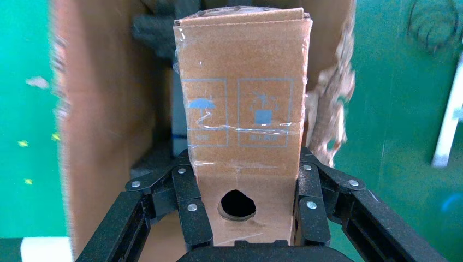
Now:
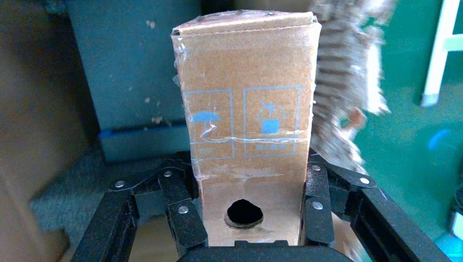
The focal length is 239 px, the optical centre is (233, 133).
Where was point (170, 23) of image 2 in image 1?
hidden
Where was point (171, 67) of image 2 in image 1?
hidden
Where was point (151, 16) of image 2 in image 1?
hidden
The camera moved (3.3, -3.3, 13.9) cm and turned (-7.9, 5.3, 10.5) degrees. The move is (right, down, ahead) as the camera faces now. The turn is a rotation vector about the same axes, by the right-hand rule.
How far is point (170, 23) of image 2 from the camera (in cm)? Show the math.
Same point in image 1: hidden, so can't triangulate
Depth by eye ≈ 31.4 cm
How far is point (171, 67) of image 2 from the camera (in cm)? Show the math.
Same point in image 1: hidden, so can't triangulate
Depth by eye ≈ 33.4 cm
